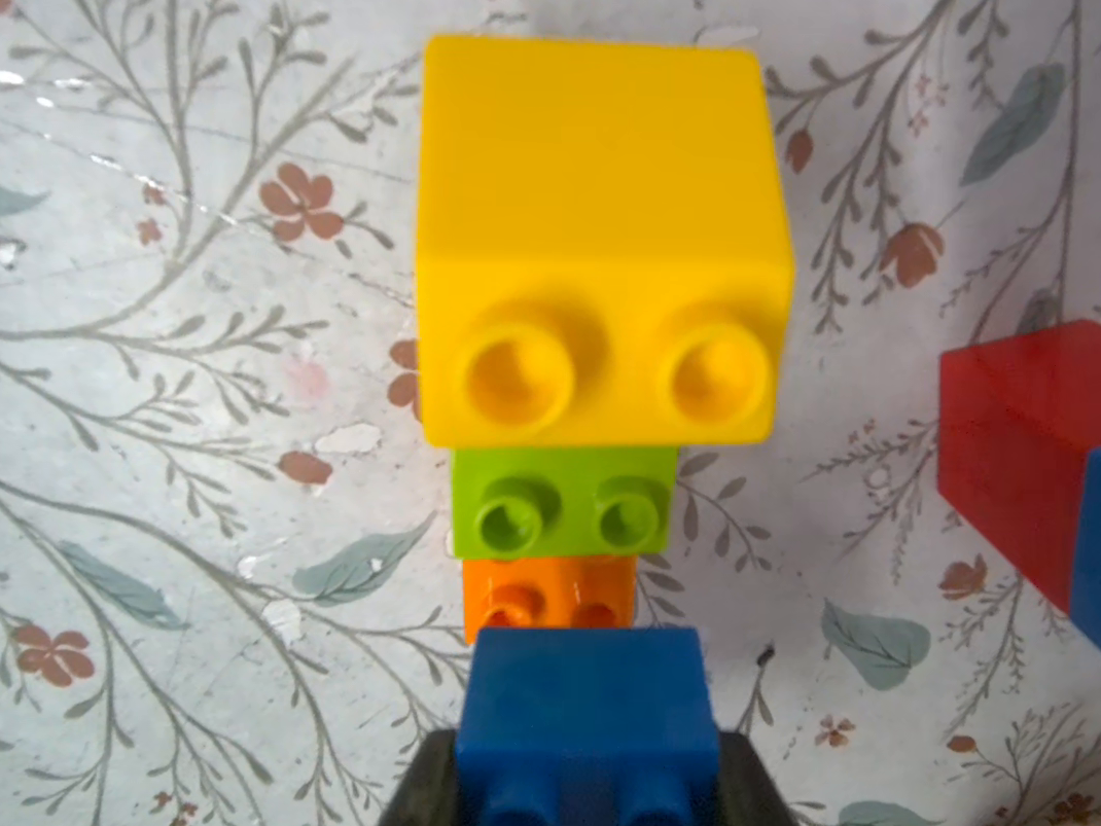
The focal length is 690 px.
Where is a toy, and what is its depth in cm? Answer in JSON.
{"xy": [536, 589], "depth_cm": 10.6}
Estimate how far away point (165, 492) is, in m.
0.13
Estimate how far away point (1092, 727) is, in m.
0.19
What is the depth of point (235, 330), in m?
0.12
